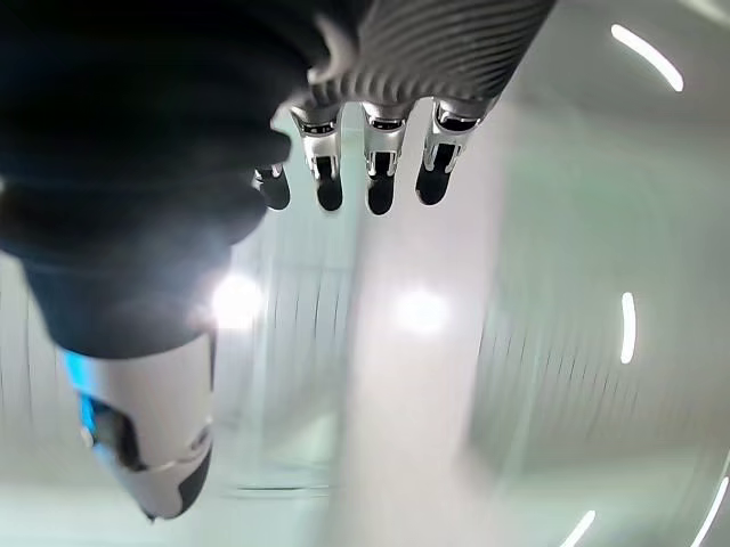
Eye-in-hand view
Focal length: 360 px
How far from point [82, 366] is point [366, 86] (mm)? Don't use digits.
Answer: ninety-one millimetres
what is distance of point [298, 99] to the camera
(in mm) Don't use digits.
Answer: ninety-three millimetres
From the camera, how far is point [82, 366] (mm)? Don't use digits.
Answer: sixty-two millimetres
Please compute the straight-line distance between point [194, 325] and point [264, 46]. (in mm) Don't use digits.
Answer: sixty-one millimetres
